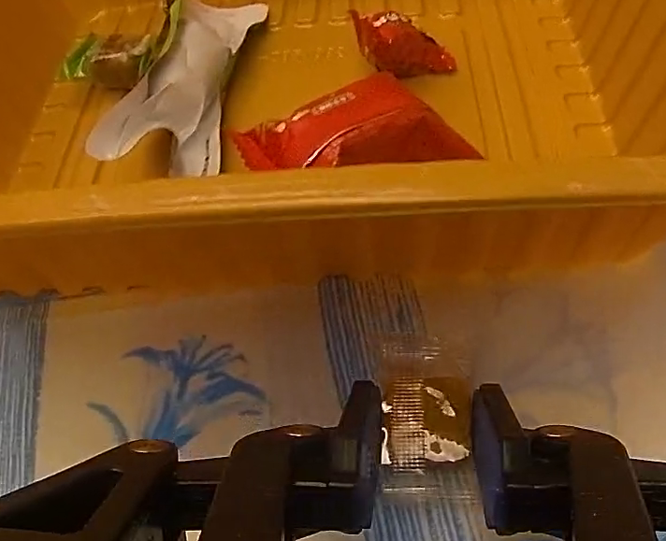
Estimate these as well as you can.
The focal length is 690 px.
Of pixel (415, 275) and pixel (396, 54), is the latter farther from the camera?

Yep

distance pixel (235, 263) and pixel (268, 49)
(in millimetres)

120

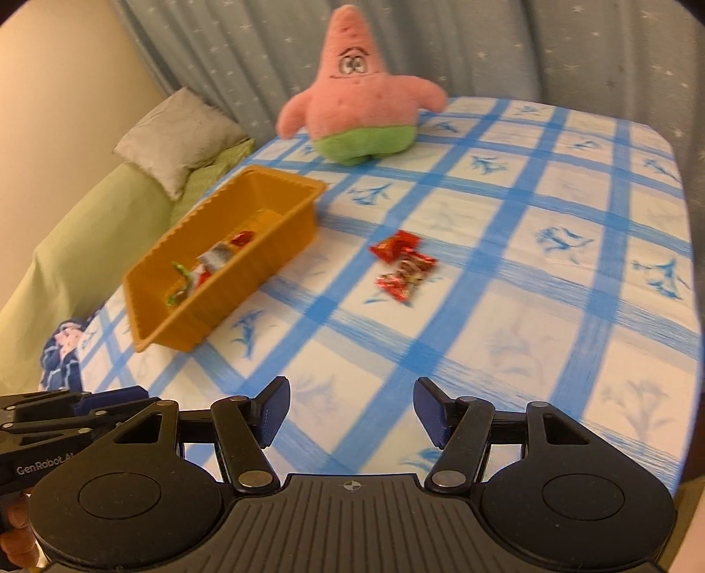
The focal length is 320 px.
Of pixel (415, 225) and pixel (505, 426), is the latter farther from the camera?

Nope

distance pixel (414, 320) and pixel (415, 225)
(in millimetres)

121

